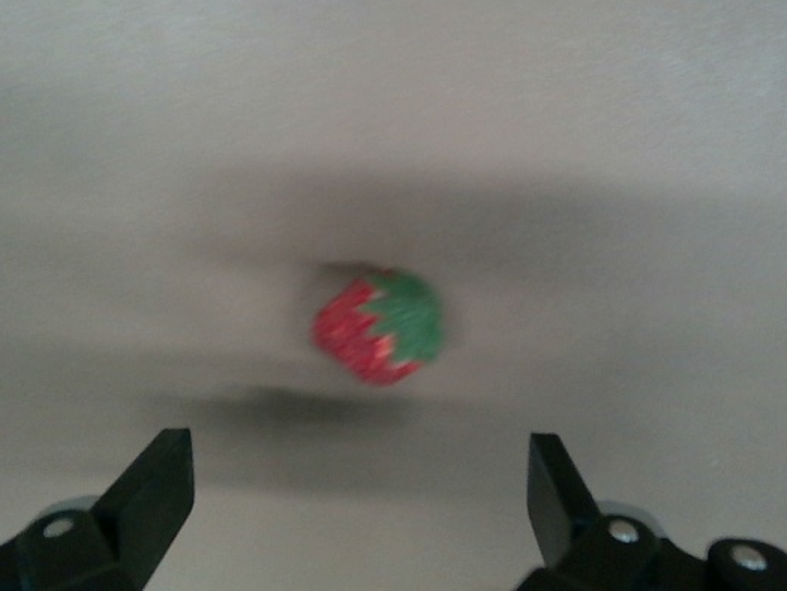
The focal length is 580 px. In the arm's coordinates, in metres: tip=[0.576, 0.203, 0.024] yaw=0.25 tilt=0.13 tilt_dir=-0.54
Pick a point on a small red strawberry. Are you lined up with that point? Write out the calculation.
Small red strawberry: pixel (381, 329)
Going straight down, the gripper lands at: (362, 395)
Offset right in the image ≈ 0.006 m
Offset up in the image ≈ 0.032 m
Image right, in the arm's axes = (cos(yaw), sin(yaw)) = (cos(0.25), sin(0.25)) = (0.969, 0.247)
Image up, in the arm's axes = (-sin(yaw), cos(yaw)) = (-0.247, 0.969)
Move = offset right × image right + offset up × image up = 0.006 × (0.969, 0.247) + 0.032 × (-0.247, 0.969) = (-0.002, 0.032) m
Goal = tip + move = (0.576, 0.203) + (-0.002, 0.032) = (0.574, 0.235) m
Distance to move = √((-0.002)² + 0.032²) = 0.032 m
Lined up (within 0.02 m)? 0.032 ≥ 0.02, so no
